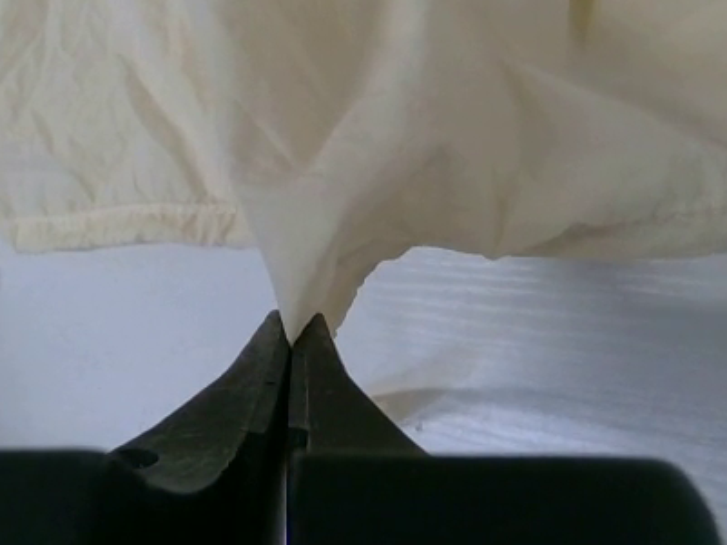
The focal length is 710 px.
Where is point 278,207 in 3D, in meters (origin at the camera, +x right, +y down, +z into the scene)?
(-0.020, -0.015, 0.167)

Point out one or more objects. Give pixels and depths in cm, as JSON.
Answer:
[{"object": "jacket", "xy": [318, 234], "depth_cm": 15.5}]

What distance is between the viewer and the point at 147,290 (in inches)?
11.90

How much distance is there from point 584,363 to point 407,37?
0.327 ft

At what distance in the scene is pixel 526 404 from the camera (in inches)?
8.28

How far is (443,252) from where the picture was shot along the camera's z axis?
8.61 inches

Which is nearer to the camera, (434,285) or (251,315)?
(434,285)

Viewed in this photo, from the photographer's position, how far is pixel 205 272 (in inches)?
10.99

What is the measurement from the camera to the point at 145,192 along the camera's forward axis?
11.08 inches

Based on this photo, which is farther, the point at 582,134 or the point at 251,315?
the point at 251,315

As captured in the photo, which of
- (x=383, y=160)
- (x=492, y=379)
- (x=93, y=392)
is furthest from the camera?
(x=93, y=392)

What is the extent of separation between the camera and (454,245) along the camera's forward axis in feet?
0.609

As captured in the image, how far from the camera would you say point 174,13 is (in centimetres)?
25.8

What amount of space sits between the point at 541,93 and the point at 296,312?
8.6 centimetres

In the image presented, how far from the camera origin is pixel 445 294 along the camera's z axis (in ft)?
0.724

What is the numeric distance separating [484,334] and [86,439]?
22.4 centimetres

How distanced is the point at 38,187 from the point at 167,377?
105 millimetres

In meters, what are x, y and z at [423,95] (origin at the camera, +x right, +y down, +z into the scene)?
(0.014, -0.043, 0.170)
